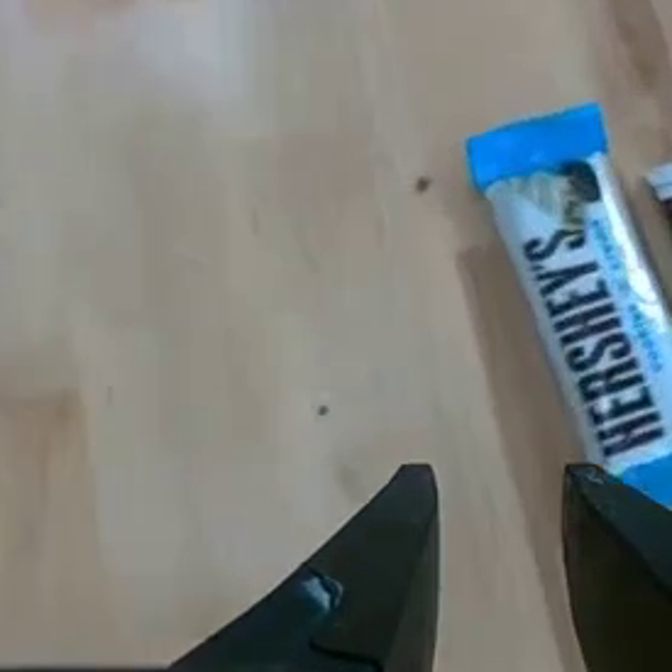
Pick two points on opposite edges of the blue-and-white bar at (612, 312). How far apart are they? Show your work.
True size: about 2.8 cm
Endpoints: (544, 339), (660, 293)
Size in pixels = sqrt((660 - 544)^2 + (339 - 293)^2) = 125 px
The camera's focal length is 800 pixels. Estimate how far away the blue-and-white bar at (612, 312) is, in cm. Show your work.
Distance from the camera = focal length * true size / size in pixels = 800 * 2.8 / 125 = 17.9 cm
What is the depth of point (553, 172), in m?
0.18
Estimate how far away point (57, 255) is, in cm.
17.9
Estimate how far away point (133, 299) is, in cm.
17.8
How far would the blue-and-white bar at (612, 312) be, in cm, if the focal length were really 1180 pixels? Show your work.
Distance from the camera = focal length * true size / size in pixels = 1180 * 2.8 / 125 = 26.4 cm
